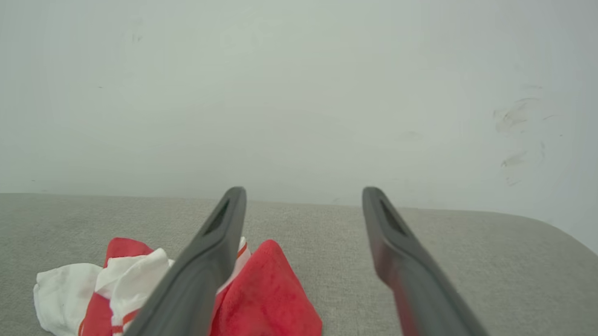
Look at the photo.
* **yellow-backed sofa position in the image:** Not visible
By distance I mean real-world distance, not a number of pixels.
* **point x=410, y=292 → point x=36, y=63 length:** 0.863 m
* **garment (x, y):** x=271, y=320
